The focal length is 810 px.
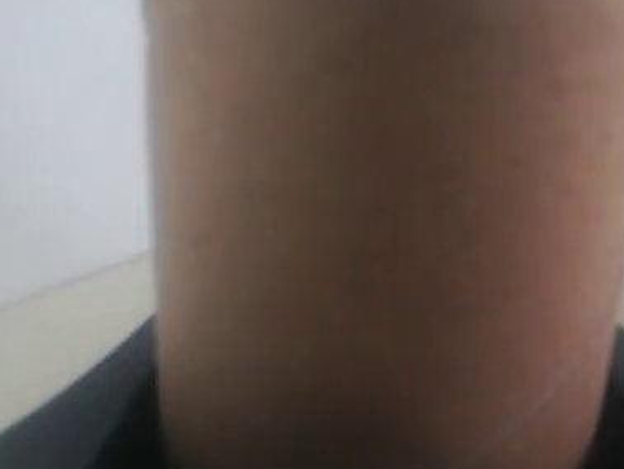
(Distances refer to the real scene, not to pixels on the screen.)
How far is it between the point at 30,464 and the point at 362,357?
0.033m

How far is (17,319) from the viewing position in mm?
632

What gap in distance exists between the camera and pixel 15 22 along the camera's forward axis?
1.549ft

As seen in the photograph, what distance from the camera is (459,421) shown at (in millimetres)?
82

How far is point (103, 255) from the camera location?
2.013 feet

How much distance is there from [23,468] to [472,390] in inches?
1.70

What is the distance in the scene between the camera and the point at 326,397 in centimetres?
8.3

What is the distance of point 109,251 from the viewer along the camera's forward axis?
2.006 feet

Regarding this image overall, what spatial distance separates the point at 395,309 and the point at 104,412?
0.115 ft

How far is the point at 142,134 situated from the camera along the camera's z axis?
0.536 metres

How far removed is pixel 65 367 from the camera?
575 mm

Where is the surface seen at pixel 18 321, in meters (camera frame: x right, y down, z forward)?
(-0.216, 0.063, 0.630)

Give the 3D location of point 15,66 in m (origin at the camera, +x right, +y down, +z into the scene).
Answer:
(-0.176, -0.100, 0.493)

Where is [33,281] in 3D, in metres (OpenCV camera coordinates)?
(-0.205, 0.034, 0.626)

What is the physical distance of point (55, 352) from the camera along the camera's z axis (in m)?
0.590

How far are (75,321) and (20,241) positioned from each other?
68 millimetres

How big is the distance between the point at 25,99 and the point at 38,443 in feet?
1.516
